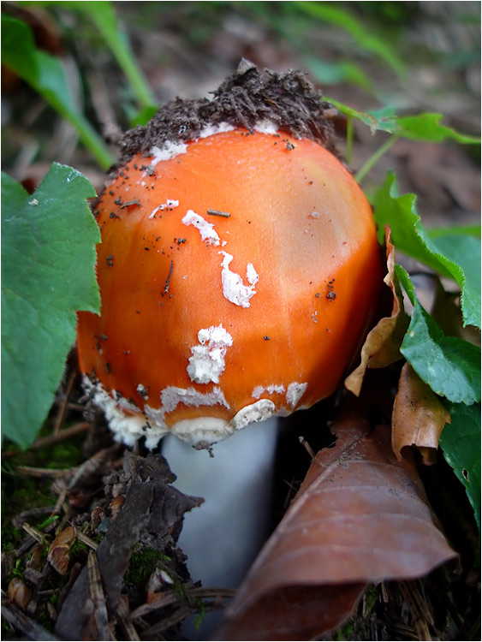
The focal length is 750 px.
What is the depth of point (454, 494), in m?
0.170
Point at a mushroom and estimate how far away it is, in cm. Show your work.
Pixel: (229, 278)
Opposite edges: (194, 545), (270, 73)
Size in pixels = sqrt((270 - 194)^2 + (545 - 73)^2) = 478 px
Actual size: about 9.7 cm
Distance = focal length * actual size / size in pixels = 750 * 9.7 / 478 = 15.2 cm
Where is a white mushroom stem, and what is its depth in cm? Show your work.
Pixel: (226, 502)
Opposite edges: (214, 585), (235, 433)
Size in pixels = sqrt((235 - 214)^2 + (585 - 433)^2) = 153 px
Actual size: about 3.4 cm
Distance = focal length * actual size / size in pixels = 750 * 3.4 / 153 = 16.7 cm
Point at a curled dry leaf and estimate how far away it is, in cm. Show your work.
Pixel: (383, 330)
Opposite edges: (357, 395), (389, 229)
Size in pixels = sqrt((389 - 357)^2 + (395 - 229)^2) = 169 px
Actual size: about 3.5 cm
Distance = focal length * actual size / size in pixels = 750 * 3.5 / 169 = 15.5 cm
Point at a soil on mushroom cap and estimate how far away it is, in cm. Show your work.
Pixel: (241, 111)
Opposite edges: (121, 139), (329, 103)
Size in pixels = sqrt((329 - 121)^2 + (139 - 103)^2) = 211 px
Actual size: about 4.6 cm
Distance = focal length * actual size / size in pixels = 750 * 4.6 / 211 = 16.4 cm
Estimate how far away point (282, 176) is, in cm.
15.4
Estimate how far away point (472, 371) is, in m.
0.154
